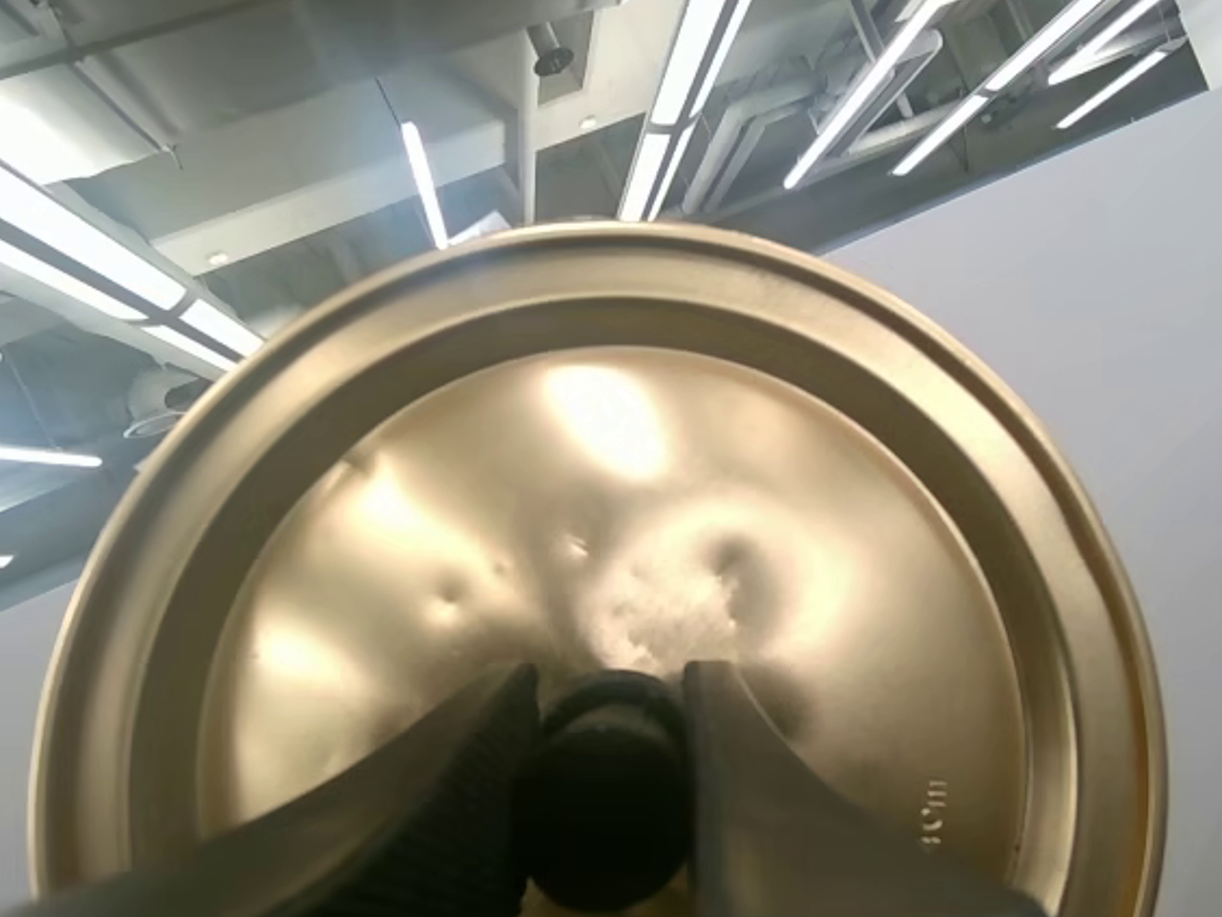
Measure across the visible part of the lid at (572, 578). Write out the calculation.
Real size ≈ 17.8 cm
Edges: (108, 531), (1145, 638)
Size in the image = sqrt((1145 - 108)^2 + (638 - 531)^2) = 1043 px
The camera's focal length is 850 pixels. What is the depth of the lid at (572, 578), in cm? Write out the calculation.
Depth = focal length * real size / size in the image = 850 * 17.8 / 1043 = 14.5 cm
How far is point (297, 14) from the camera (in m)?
2.17
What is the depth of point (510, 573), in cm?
15.0
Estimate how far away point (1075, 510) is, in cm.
14.8
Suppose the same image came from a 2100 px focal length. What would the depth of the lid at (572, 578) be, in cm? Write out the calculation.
Depth = focal length * real size / size in the image = 2100 * 17.8 / 1043 = 35.8 cm
